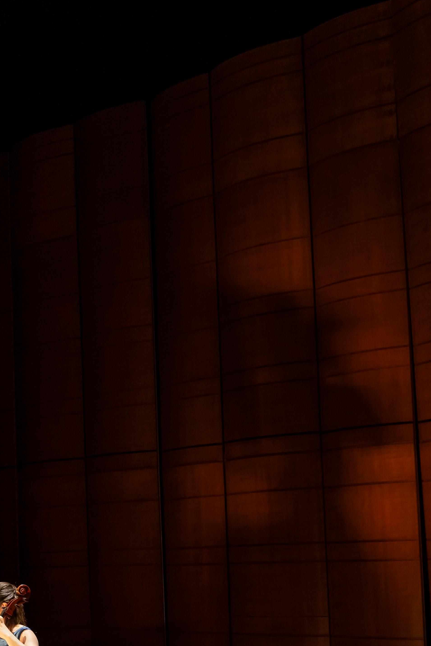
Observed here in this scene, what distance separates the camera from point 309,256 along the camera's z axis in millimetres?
8673

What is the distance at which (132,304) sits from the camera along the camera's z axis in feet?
31.8

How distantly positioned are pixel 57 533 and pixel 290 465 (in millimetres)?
2486

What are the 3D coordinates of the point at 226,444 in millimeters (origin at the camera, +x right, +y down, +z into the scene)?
(81, 923, 8997)

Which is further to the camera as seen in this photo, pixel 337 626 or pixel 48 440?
pixel 48 440

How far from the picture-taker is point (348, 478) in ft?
27.2

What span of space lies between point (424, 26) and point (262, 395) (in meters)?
2.80

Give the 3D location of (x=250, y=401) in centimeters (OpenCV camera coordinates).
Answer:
(26, 59, 883)

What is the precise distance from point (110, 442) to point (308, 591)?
86.9 inches

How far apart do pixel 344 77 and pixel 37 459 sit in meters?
4.17

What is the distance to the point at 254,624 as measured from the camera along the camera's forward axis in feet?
28.5

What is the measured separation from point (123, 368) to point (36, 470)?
134 cm

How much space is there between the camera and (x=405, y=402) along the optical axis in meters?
8.06

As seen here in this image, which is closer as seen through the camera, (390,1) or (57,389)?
(390,1)

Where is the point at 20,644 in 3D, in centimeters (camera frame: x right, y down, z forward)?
(-90, 149, 539)

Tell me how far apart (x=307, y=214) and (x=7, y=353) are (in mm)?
3334

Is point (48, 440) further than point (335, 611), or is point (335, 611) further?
point (48, 440)

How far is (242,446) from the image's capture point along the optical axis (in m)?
8.87

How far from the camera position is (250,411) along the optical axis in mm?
8822

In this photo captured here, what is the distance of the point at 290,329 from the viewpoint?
8.64 metres

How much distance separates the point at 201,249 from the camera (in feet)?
30.5
